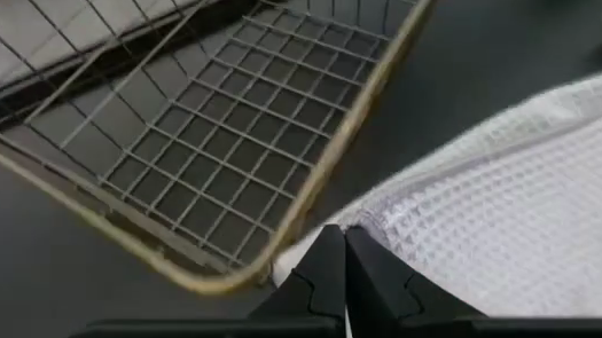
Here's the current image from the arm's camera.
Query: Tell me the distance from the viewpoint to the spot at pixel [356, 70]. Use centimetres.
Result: 31.3cm.
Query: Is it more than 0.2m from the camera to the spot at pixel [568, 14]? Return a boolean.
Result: True
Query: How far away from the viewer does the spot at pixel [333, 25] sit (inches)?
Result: 13.5in.
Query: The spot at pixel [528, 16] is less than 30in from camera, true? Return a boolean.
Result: True
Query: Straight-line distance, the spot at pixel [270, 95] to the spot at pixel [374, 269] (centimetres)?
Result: 25.3cm.
